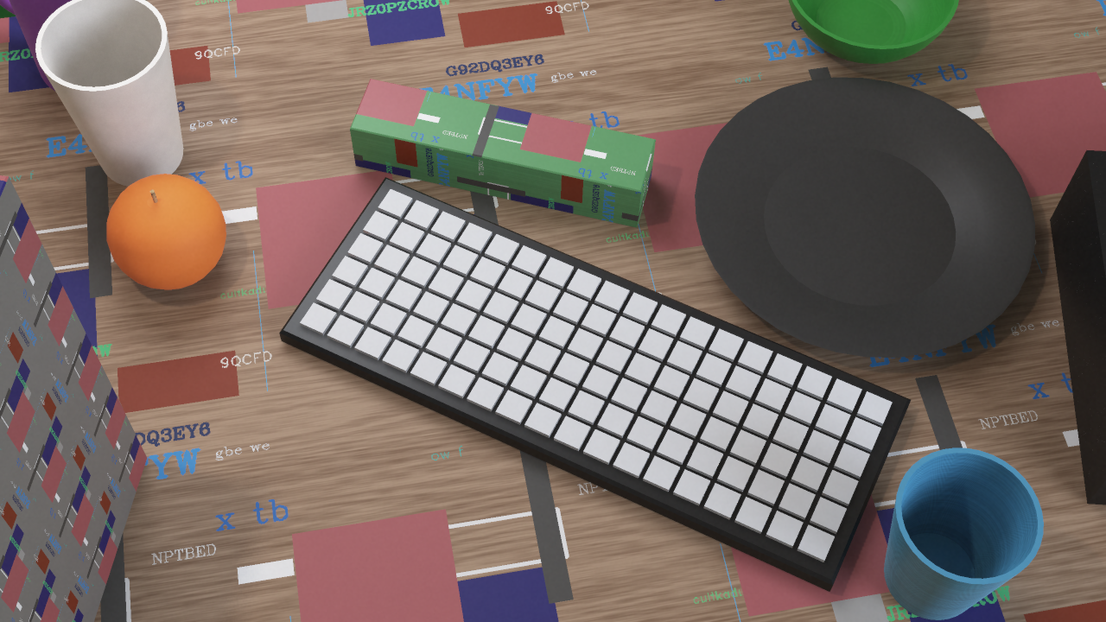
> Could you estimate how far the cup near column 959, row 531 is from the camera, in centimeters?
It's 86.1 cm away.
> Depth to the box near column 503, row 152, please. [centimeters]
Maybe 95.9 cm.
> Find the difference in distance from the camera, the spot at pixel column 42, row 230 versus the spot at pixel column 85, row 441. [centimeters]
Depth difference is 18.4 cm.
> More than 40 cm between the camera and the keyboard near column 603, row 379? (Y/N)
Y
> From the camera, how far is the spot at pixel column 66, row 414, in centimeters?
I'd estimate 75.5 cm.
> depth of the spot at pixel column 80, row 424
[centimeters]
Its depth is about 77.7 cm.
